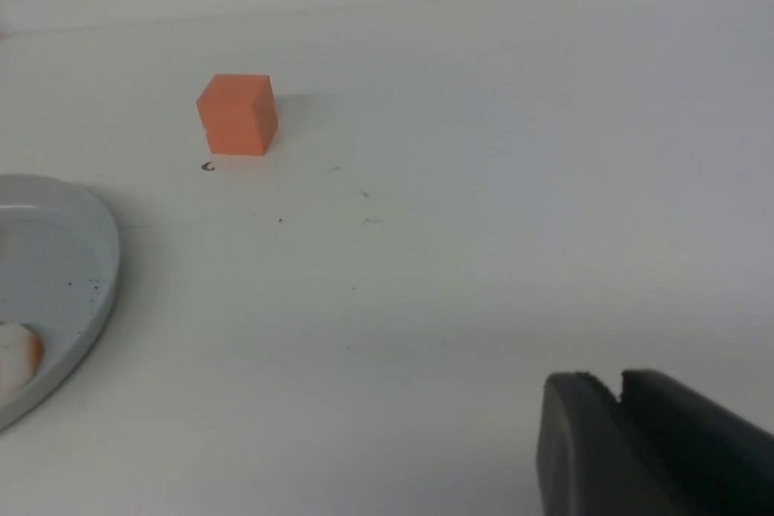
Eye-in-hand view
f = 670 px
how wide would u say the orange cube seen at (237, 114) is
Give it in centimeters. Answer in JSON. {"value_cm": 4.9}
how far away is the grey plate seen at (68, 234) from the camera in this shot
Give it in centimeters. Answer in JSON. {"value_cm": 36.9}
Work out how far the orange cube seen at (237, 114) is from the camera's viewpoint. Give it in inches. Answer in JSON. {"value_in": 15.4}
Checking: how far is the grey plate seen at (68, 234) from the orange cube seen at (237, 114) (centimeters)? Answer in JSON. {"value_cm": 11.6}
